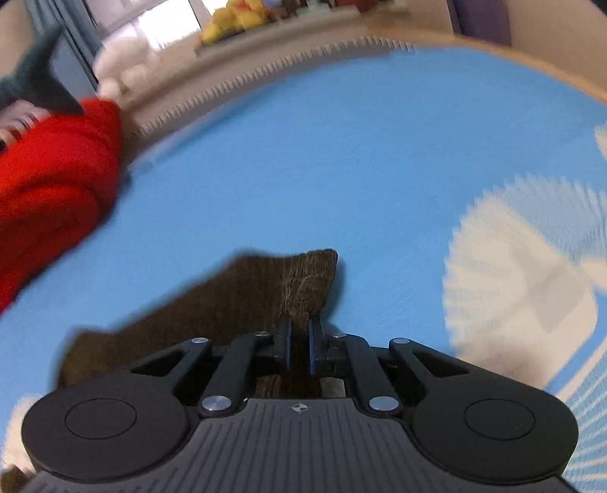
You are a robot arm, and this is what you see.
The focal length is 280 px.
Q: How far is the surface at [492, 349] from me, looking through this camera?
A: Roughly 12.5 centimetres from the viewpoint.
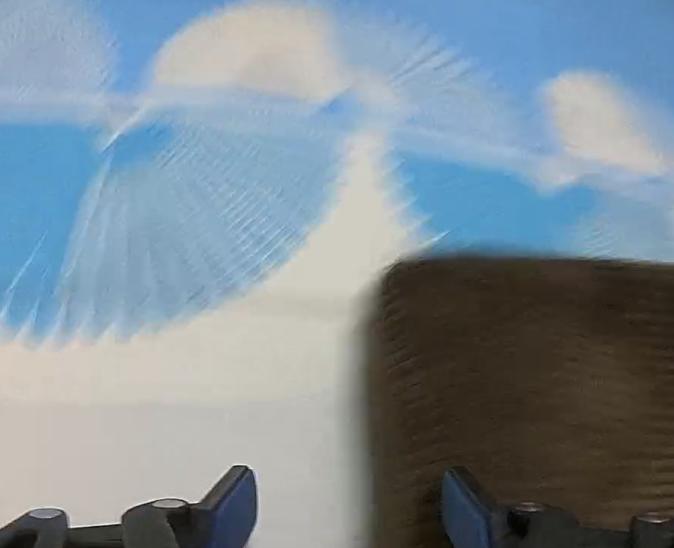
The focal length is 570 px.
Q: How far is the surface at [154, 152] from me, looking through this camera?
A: Roughly 29.3 centimetres from the viewpoint.
